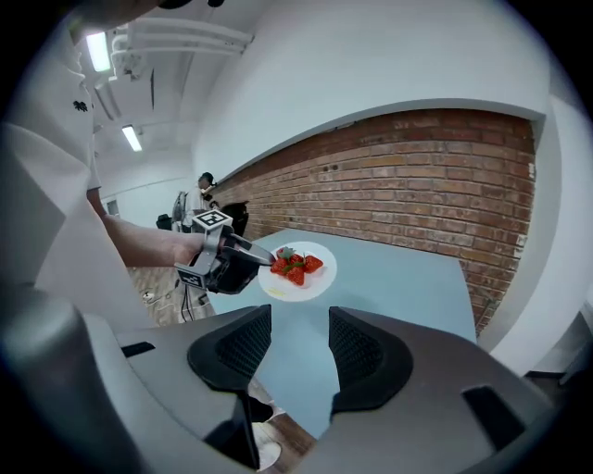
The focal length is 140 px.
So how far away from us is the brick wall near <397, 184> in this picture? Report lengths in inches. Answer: The brick wall near <397, 184> lies at roughly 22.5 inches from the camera.
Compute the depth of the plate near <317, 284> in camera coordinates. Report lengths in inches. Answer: Seen from the camera, the plate near <317, 284> lies at a depth of 9.2 inches.
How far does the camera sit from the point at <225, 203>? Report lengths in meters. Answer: The z-distance from the camera to the point at <225, 203> is 2.303 meters.
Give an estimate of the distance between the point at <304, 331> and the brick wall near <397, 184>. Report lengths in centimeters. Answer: The distance from the point at <304, 331> to the brick wall near <397, 184> is 72.3 centimeters.
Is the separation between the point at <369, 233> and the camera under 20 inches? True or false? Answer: false
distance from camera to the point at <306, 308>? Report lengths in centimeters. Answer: The point at <306, 308> has a depth from the camera of 37.2 centimeters.
